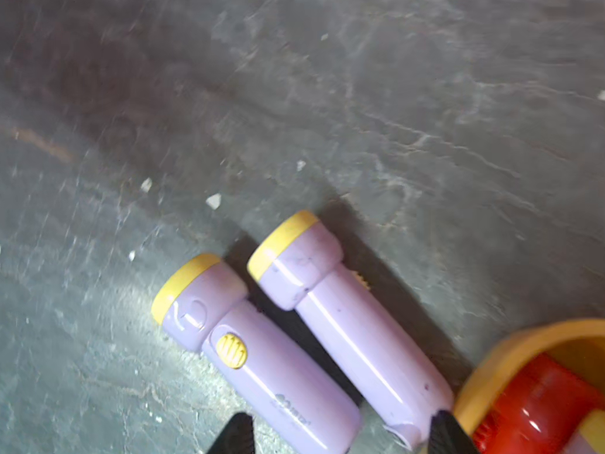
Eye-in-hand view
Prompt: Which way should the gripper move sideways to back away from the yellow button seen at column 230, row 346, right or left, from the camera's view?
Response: right

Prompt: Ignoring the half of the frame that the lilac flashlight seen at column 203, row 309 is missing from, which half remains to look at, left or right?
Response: left

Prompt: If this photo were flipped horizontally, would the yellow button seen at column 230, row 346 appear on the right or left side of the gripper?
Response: right

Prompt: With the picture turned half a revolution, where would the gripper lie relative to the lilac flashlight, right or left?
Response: left

